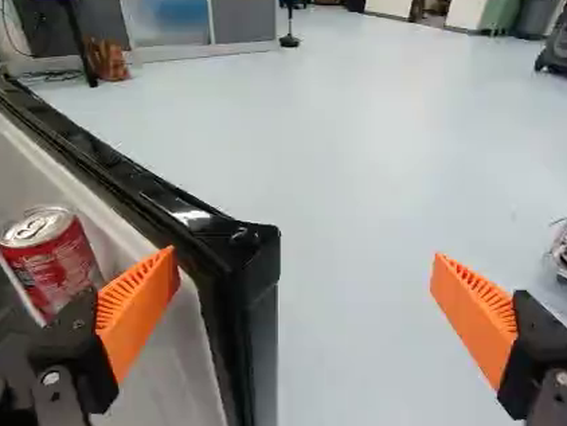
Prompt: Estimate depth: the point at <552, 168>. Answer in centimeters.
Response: 186.7

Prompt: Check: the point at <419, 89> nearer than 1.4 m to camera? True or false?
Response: False.

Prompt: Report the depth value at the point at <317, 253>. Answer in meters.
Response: 1.286

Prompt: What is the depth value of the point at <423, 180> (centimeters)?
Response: 172.9

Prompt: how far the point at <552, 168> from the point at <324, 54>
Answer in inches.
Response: 121.6

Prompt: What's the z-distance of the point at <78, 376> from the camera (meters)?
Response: 0.116

